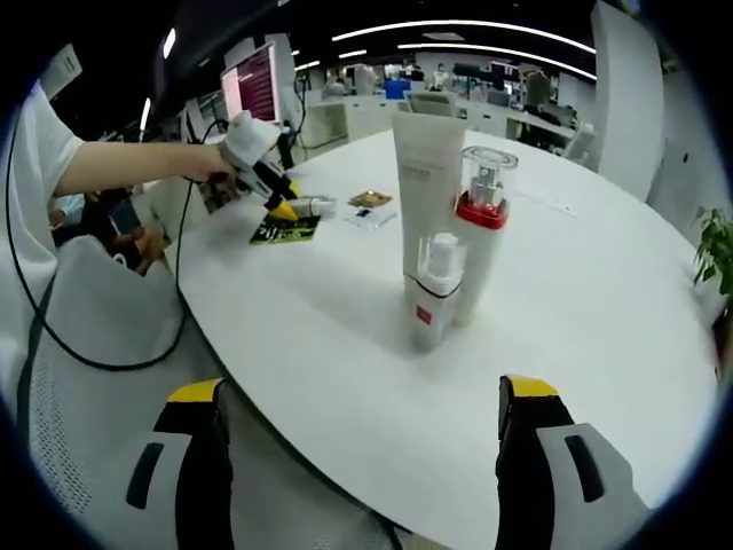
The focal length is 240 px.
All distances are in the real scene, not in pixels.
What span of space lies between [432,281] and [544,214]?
39.5 cm

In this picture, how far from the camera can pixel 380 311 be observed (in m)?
0.262

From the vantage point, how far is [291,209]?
39.4 centimetres

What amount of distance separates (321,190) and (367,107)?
2.576 metres

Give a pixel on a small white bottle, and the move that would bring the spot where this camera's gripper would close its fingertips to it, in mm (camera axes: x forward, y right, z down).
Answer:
[433,304], offset (44, 41, -35)

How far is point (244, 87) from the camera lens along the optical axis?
47.0cm

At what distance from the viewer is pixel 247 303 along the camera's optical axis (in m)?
0.290

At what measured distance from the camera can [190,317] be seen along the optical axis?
0.292 metres

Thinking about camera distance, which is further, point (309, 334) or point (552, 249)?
point (552, 249)

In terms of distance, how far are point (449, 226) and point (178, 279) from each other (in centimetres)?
43.9

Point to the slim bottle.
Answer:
(312, 206)

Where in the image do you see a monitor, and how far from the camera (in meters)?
[258,86], 0.440 meters

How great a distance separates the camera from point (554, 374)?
174 mm

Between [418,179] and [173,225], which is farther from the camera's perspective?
[173,225]

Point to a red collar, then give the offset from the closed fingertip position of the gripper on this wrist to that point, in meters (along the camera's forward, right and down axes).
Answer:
(481, 213), offset (0.025, 0.072, -0.099)

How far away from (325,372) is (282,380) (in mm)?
45

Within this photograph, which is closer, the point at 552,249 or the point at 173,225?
the point at 552,249

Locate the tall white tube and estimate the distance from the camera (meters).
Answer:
(430,172), 0.165 meters

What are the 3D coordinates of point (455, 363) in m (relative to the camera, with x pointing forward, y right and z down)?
(0.207, 0.088, 0.083)

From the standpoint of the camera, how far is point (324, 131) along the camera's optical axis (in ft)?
10.965

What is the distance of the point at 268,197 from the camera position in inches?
14.09

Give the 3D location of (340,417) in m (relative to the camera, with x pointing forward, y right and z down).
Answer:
(0.183, -0.019, 0.122)
